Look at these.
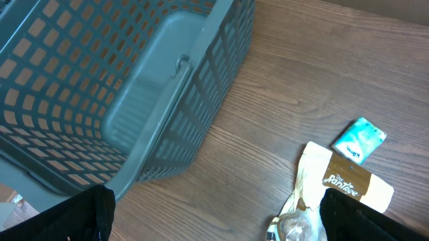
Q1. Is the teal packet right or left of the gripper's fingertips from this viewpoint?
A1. right

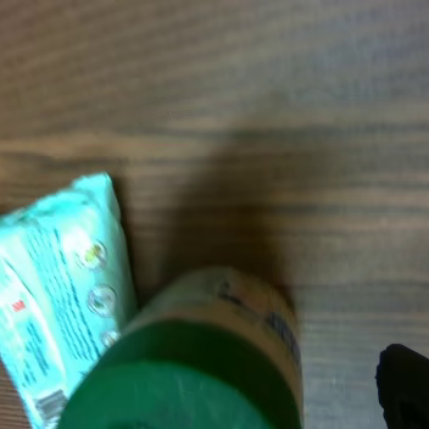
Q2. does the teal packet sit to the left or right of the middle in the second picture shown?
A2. left

